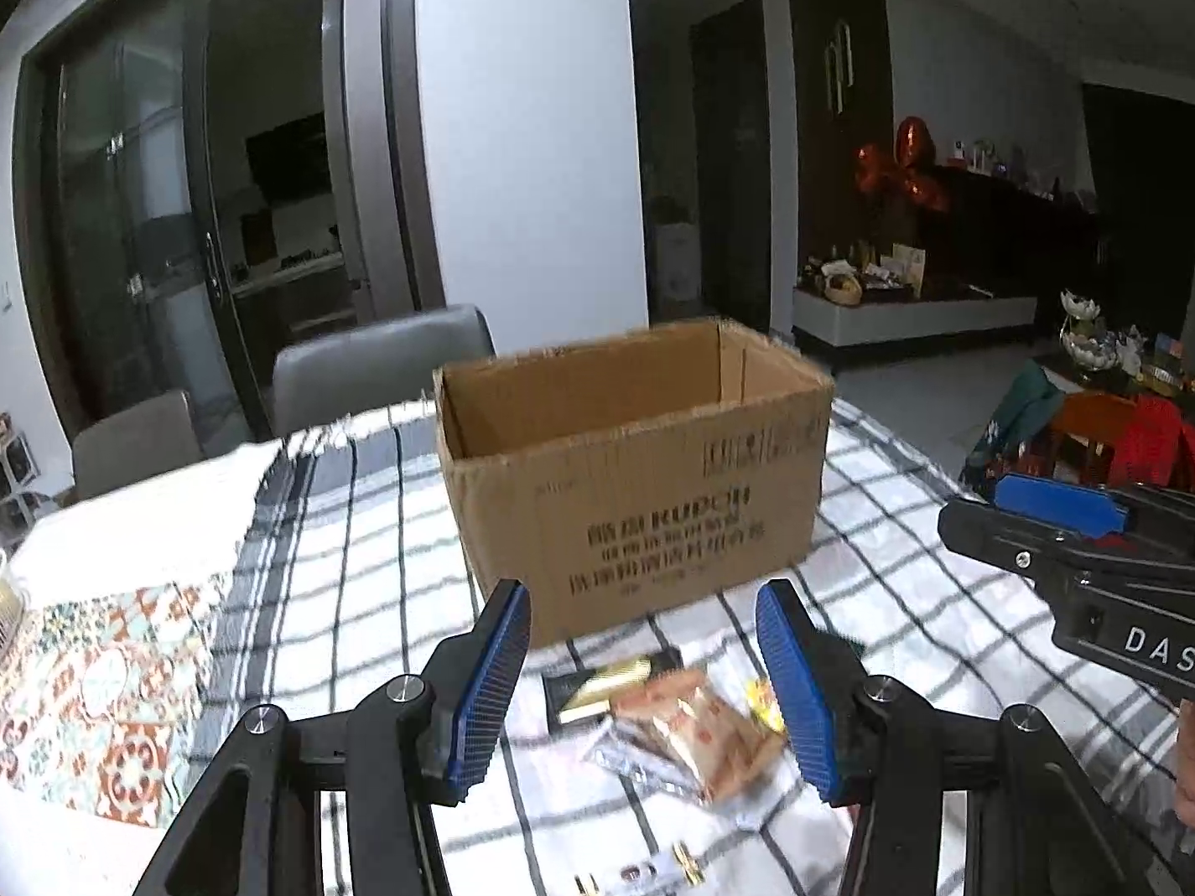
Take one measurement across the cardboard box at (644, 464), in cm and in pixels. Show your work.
Real span ≈ 20.4 cm
Edges: (621, 336), (670, 606)
Span in the image = sqrt((670 - 621)^2 + (606 - 336)^2) = 274 px
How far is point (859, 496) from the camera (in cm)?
44.4
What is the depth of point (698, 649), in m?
0.319
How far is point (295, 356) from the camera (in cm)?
65.8
